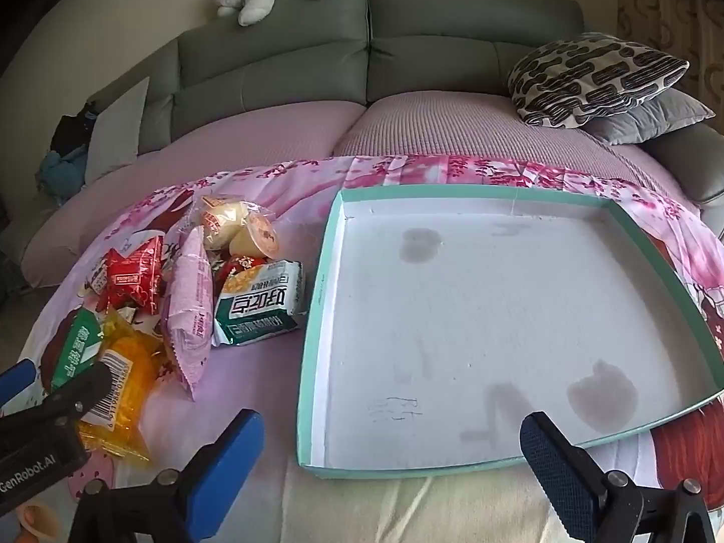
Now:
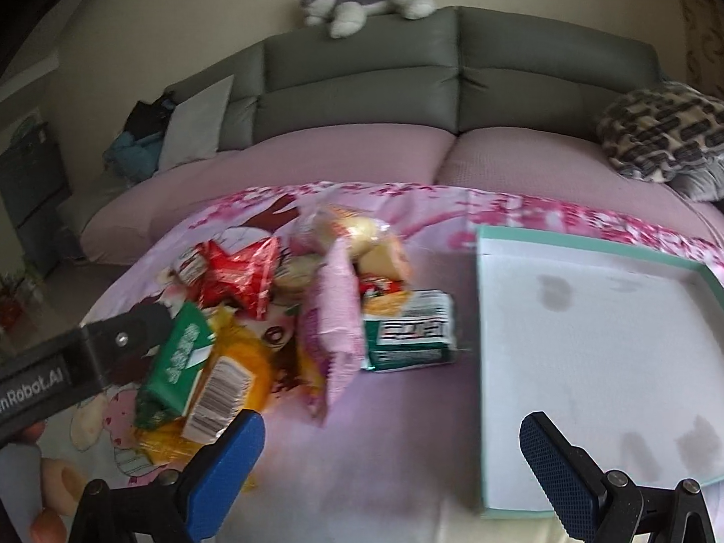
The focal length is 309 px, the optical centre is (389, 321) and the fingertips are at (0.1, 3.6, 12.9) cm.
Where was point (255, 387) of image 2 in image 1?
[132, 372]
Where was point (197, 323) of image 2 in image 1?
[88, 324]
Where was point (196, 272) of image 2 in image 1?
[104, 280]
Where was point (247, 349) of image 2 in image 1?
[128, 341]
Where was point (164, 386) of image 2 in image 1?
[64, 380]
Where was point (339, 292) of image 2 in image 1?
[188, 277]
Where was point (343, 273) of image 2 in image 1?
[194, 259]
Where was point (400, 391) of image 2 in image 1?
[256, 361]
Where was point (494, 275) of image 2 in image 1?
[357, 236]
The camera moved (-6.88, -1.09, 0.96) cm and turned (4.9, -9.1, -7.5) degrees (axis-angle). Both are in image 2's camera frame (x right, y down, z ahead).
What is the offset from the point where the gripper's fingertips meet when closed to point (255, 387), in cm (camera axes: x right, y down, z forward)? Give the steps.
Match in image 1: (132, 372)
Lens distortion: too large to triangulate
Depth by eye: about 16.3 cm
Right of the camera: about -7.8 cm
Down from the camera: about 3.8 cm
From the fingertips = (right, down, depth) - fingertips = (-7.8, 3.8, 16.3) - (0.1, 3.6, 12.9) = (-7.9, 0.2, 3.4) cm
Between the fingers? no
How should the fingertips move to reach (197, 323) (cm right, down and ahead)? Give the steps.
Match in image 1: (88, 324)
Lens distortion: too large to triangulate
Depth by eye: about 15.1 cm
Right of the camera: about -10.9 cm
Down from the camera: about 0.1 cm
From the fingertips = (right, down, depth) - fingertips = (-10.9, 0.1, 15.1) - (0.1, 3.6, 12.9) = (-11.0, -3.5, 2.2) cm
Between the fingers? no
